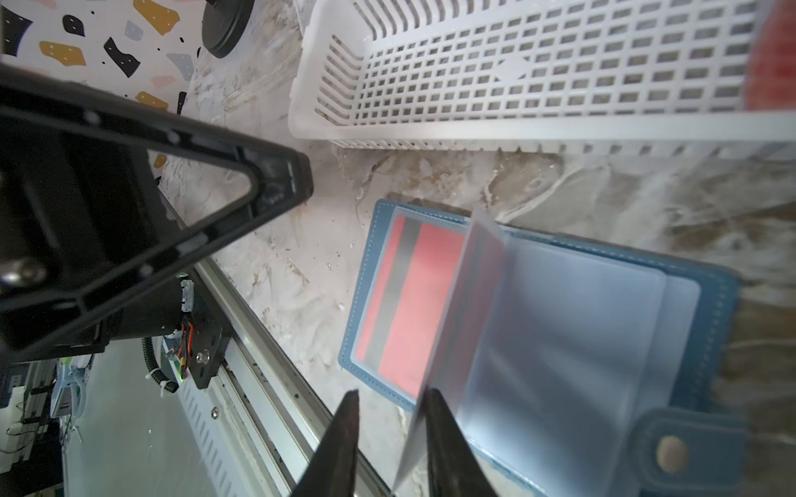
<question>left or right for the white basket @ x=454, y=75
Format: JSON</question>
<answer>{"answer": "right"}</answer>
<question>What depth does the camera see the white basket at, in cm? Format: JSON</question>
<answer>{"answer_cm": 16.7}</answer>
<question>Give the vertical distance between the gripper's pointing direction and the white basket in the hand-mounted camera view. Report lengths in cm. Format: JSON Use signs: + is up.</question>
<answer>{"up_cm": 9.8}</answer>
